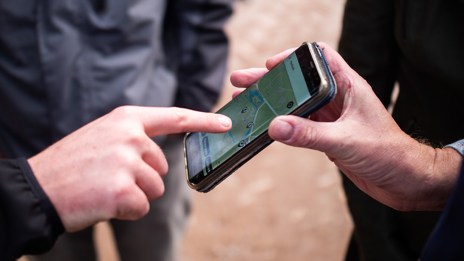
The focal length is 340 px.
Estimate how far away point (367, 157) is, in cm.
25.2
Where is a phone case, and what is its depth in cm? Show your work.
Position in the image: (264, 138)
Endpoints: (197, 191), (331, 72)
Span in the image = sqrt((331 - 197)^2 + (191 - 72)^2) = 179 px
Actual span: about 14.4 cm
Depth = focal length * actual span / span in the image = 340 * 14.4 / 179 = 27.4 cm
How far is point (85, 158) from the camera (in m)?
0.260
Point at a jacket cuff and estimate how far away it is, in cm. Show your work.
Position in the image: (41, 197)
Endpoints: (20, 158), (61, 233)
Span in the image = sqrt((61 - 20)^2 + (233 - 158)^2) = 85 px
Actual span: about 6.5 cm
Depth = focal length * actual span / span in the image = 340 * 6.5 / 85 = 26.0 cm
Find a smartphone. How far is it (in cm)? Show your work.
Position in the image: (257, 114)
Endpoints: (188, 177), (324, 59)
Span in the image = sqrt((324 - 188)^2 + (177 - 59)^2) = 180 px
Actual span: about 15.3 cm
Depth = focal length * actual span / span in the image = 340 * 15.3 / 180 = 28.9 cm
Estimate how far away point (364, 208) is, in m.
0.359
